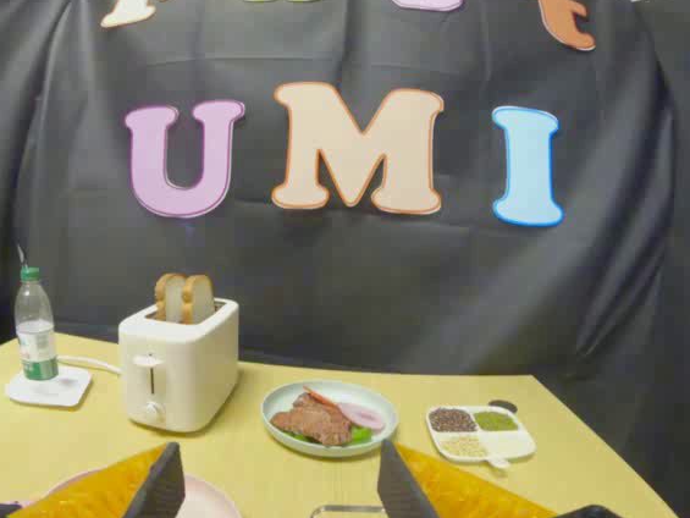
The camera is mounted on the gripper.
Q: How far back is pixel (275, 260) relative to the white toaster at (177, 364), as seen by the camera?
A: 16.0 in
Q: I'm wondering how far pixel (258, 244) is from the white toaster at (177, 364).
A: 17.6 in
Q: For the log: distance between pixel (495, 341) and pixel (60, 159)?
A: 45.6 in
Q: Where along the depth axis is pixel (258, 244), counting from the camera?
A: 33.7 in
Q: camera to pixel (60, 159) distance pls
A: 31.5 in
